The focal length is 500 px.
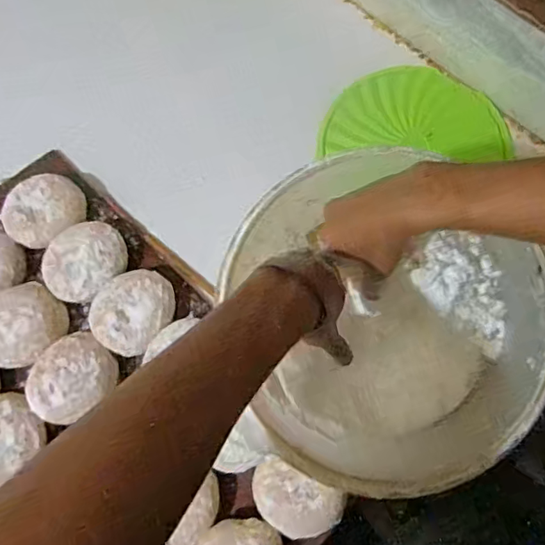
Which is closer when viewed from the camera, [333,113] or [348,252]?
[348,252]

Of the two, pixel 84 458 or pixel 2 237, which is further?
pixel 2 237

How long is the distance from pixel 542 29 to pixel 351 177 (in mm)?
288

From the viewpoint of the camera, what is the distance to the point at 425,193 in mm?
325

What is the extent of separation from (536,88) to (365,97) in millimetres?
220

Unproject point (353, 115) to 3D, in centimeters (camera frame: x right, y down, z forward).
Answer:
(11.0, -21.0, 64.0)

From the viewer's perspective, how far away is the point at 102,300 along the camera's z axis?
599mm

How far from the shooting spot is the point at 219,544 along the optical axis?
526 mm

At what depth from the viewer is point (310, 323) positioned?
322 mm

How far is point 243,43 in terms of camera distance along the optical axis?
0.899m

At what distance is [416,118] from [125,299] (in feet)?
1.348

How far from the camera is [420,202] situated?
32.8 centimetres

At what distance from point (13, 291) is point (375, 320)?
40.3 centimetres

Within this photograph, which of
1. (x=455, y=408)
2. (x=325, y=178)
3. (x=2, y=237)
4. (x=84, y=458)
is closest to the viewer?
(x=84, y=458)

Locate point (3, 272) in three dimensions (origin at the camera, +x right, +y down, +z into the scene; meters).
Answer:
(-0.292, -0.006, 0.636)

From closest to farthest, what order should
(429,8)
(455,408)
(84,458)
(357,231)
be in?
(84,458)
(357,231)
(455,408)
(429,8)

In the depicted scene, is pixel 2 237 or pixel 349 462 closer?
pixel 349 462

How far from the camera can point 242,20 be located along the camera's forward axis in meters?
0.880

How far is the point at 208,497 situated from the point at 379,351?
0.222m

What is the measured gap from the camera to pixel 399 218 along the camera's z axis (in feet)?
1.131

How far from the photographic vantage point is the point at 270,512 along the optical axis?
1.703ft

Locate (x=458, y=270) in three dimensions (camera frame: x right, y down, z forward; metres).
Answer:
(0.154, -0.002, 0.392)

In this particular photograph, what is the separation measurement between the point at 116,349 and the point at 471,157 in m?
0.483
